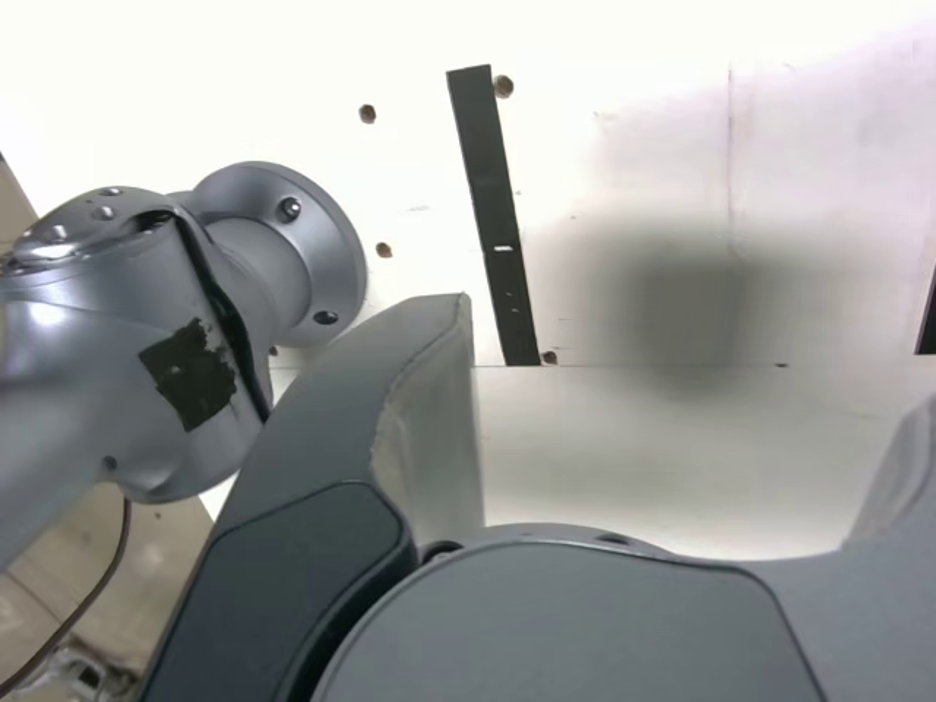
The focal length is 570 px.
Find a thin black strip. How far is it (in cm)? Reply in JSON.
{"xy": [470, 84], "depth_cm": 24.1}
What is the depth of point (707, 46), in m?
0.212
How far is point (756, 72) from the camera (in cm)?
21.2
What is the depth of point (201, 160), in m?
0.296
